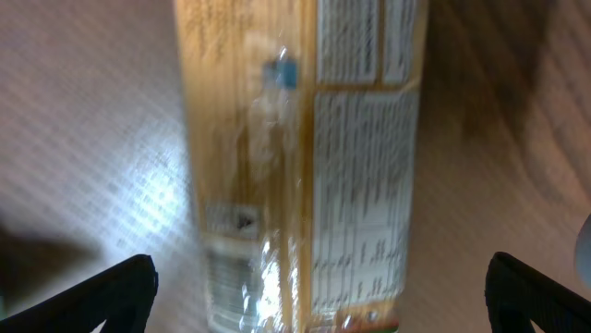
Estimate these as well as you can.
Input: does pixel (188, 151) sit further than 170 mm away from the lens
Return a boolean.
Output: false
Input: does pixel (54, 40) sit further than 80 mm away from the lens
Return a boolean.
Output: true
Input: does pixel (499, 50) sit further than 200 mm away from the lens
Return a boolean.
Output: false
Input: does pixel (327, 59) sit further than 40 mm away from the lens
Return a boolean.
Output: true
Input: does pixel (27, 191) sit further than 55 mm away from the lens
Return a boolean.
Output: true
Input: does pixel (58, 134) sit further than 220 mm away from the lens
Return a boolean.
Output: false
